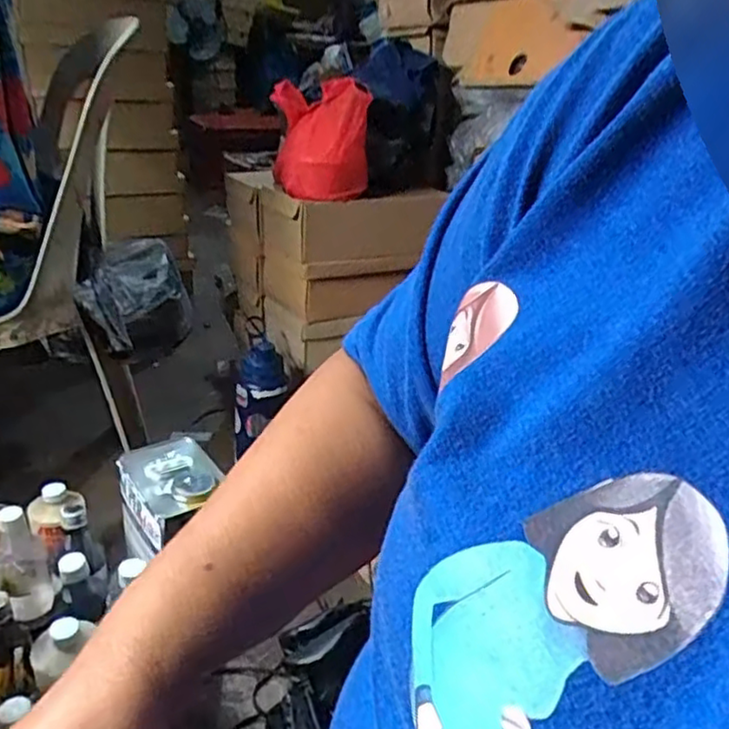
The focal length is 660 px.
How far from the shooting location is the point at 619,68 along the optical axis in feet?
0.658

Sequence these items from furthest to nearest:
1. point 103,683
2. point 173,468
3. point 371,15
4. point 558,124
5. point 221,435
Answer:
1. point 371,15
2. point 221,435
3. point 173,468
4. point 103,683
5. point 558,124

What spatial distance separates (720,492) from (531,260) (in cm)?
9.2

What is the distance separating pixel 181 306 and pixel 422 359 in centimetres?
149.5

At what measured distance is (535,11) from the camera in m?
0.972

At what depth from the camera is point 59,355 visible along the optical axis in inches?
57.86

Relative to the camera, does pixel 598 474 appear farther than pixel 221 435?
No

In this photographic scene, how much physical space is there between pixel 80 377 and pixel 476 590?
150.3cm

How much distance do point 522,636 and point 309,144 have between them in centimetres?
98.1

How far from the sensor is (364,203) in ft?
3.741

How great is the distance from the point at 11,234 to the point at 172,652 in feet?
2.447

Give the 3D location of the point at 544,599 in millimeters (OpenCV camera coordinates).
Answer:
(42, 55, 156)

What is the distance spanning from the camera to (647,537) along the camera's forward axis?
155 mm

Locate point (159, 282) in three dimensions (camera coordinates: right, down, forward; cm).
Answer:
(-50.9, -20.3, 164.8)

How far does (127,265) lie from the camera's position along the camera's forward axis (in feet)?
5.176

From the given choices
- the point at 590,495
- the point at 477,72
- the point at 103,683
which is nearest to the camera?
the point at 590,495

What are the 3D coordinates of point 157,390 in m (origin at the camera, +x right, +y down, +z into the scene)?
(-0.472, 0.058, 1.517)

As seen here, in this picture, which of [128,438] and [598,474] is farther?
[128,438]

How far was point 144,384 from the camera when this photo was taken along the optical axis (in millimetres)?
1520

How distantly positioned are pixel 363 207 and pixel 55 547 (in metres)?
0.707

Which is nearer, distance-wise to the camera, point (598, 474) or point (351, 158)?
point (598, 474)

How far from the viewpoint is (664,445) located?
0.162m

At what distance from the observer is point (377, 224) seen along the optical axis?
1.167m
